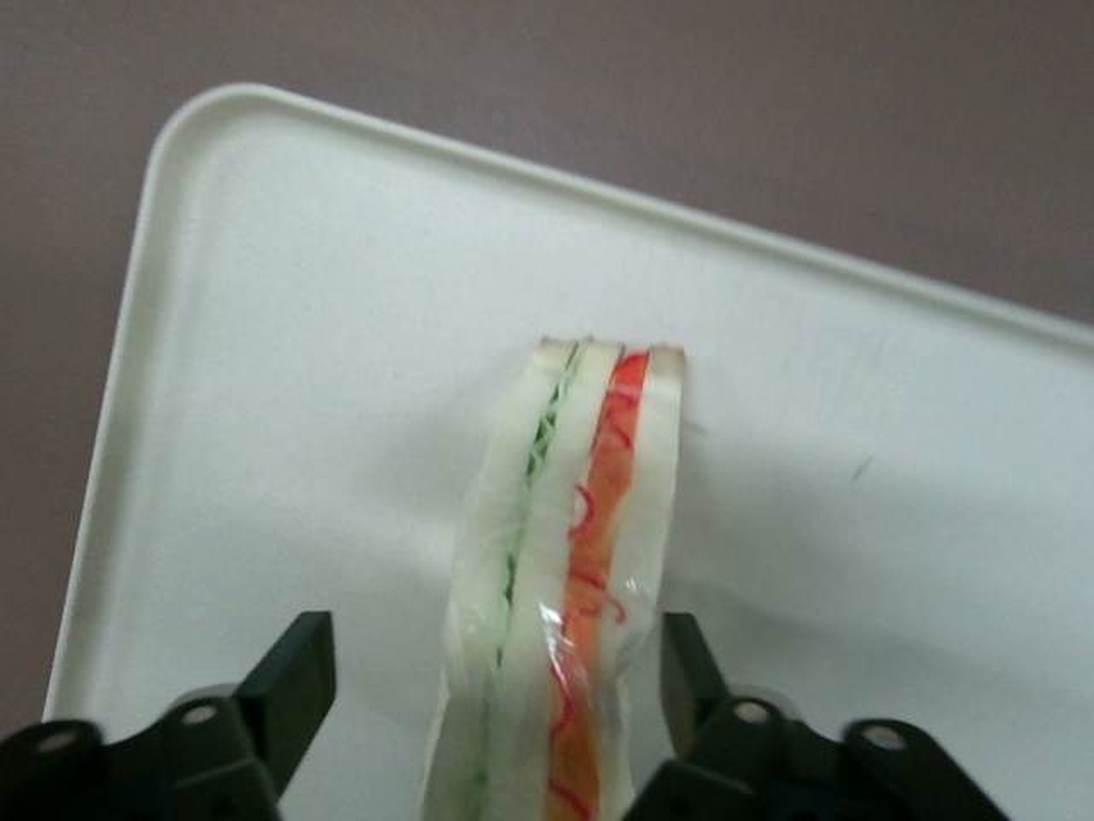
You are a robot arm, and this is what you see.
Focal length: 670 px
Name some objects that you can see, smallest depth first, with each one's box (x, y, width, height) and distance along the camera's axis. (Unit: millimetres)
- wrapped sandwich: [419, 340, 265, 481]; 162 mm
- white tray: [48, 87, 1046, 734]; 212 mm

